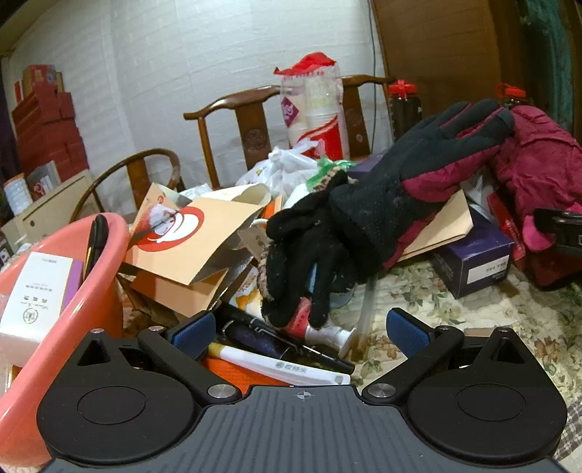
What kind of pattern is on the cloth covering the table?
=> The cloth has a leafy, floral pattern in muted green and brown tones.
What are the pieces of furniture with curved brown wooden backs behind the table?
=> Wooden chairs
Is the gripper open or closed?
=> Open
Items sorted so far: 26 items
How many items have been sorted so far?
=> 26 items
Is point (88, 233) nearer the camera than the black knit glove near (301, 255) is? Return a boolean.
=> false
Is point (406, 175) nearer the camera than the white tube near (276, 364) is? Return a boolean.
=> false
